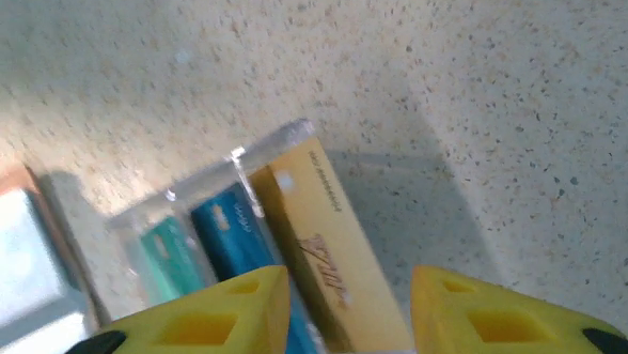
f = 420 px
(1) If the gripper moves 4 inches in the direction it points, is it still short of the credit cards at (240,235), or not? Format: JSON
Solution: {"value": false}
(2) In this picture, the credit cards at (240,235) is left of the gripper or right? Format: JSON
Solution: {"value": "left"}
